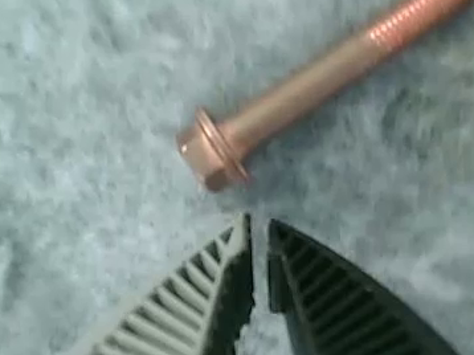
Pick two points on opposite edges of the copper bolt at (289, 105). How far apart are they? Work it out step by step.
Actual size ≈ 6.9 cm
Opposite edges: (187, 163), (463, 8)
Size in the image = sqrt((463 - 187)^2 + (163 - 8)^2) = 317 px
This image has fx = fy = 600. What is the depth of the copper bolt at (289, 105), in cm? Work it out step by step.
Depth = focal length * actual size / size in the image = 600 * 6.9 / 317 = 13.1 cm
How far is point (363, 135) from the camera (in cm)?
13.9
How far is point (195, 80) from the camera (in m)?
0.13
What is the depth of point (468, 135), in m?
0.14
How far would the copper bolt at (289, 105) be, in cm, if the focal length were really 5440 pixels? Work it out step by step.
Depth = focal length * actual size / size in the image = 5440 * 6.9 / 317 = 118.4 cm
